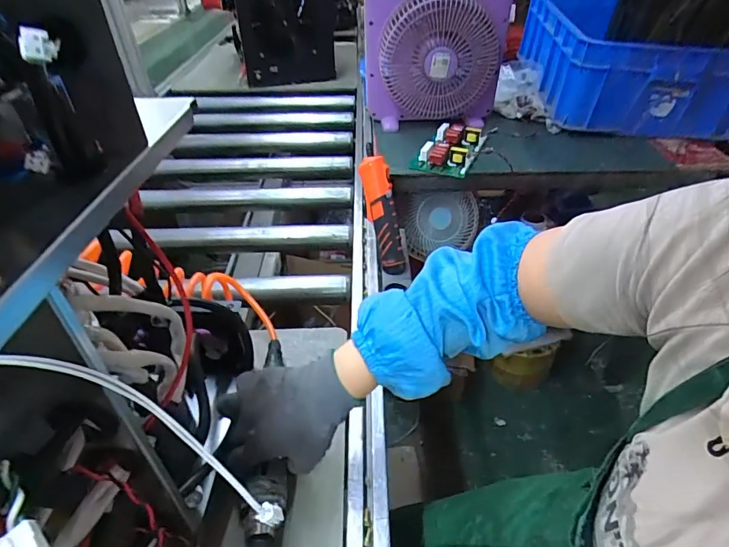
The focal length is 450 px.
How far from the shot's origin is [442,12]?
0.886 m

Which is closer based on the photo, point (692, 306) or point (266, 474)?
point (692, 306)

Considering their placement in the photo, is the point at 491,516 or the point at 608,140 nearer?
the point at 491,516

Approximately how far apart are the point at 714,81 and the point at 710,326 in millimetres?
1003

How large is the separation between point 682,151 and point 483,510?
91.0 cm

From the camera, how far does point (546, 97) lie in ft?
3.616

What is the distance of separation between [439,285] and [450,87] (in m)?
0.743

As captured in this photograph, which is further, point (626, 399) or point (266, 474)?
point (626, 399)

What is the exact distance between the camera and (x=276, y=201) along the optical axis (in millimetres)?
921

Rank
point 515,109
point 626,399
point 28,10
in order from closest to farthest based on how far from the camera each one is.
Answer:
point 28,10 → point 515,109 → point 626,399

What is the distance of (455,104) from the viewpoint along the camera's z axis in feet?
3.349

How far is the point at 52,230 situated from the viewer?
27.1 centimetres

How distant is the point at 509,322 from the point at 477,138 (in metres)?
0.687

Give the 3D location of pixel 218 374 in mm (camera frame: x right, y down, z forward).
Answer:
(-183, 127, 564)

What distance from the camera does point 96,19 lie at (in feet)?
0.847

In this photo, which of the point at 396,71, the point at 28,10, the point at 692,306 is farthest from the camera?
the point at 396,71

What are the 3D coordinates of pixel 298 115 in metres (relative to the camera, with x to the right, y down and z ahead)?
(-0.180, -0.428, 1.215)

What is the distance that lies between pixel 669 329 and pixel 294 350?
0.440m

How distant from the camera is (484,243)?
1.253 feet

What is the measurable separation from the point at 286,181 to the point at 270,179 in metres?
0.038

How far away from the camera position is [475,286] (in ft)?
1.223

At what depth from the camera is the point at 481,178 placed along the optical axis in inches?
36.24

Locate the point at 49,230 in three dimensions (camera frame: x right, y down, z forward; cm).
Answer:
(-18.6, -2.5, 27.0)
